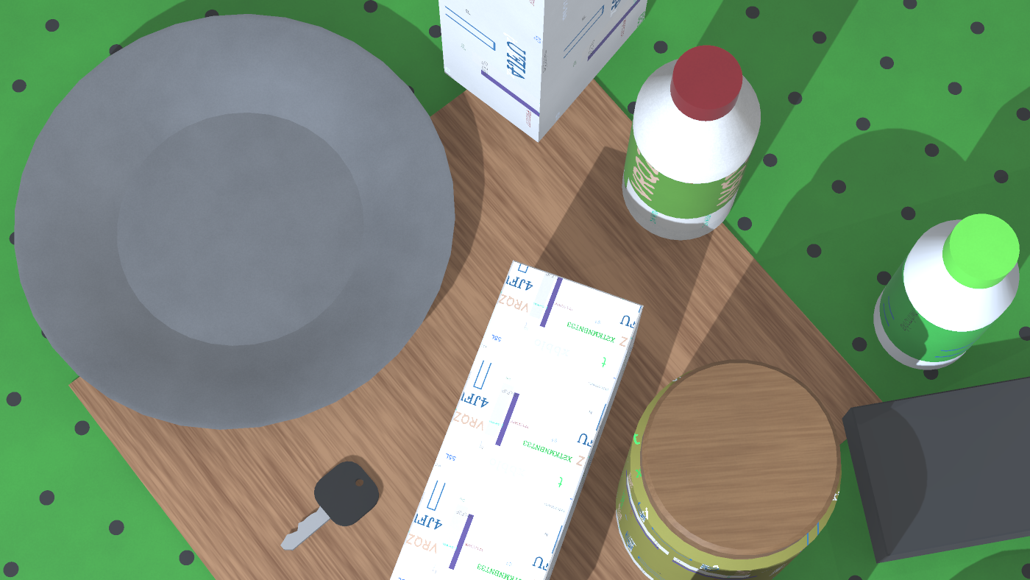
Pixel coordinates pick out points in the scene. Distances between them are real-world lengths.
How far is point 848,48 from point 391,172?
0.245m

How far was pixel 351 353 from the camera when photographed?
2.743 feet

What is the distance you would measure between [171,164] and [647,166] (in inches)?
9.62

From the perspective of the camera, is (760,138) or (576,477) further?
(760,138)

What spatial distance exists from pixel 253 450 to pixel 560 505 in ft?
0.543

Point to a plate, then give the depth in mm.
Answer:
(234, 221), 868 mm

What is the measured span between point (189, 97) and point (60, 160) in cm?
7.1

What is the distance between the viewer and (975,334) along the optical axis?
79.9 cm

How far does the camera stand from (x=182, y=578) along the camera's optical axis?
32.38 inches

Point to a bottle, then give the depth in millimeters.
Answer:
(690, 143), 772 millimeters

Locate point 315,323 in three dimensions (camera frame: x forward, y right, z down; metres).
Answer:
(0.852, -0.097, 0.016)

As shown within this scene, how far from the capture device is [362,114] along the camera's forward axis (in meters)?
0.876

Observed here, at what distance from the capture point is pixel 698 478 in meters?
0.705

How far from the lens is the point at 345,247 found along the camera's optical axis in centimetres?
86.4

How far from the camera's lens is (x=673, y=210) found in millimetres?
831

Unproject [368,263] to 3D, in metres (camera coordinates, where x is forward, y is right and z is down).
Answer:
(0.860, -0.072, -0.013)

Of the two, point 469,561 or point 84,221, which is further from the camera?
point 84,221

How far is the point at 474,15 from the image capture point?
80.2 centimetres

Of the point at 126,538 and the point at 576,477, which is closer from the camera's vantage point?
the point at 576,477
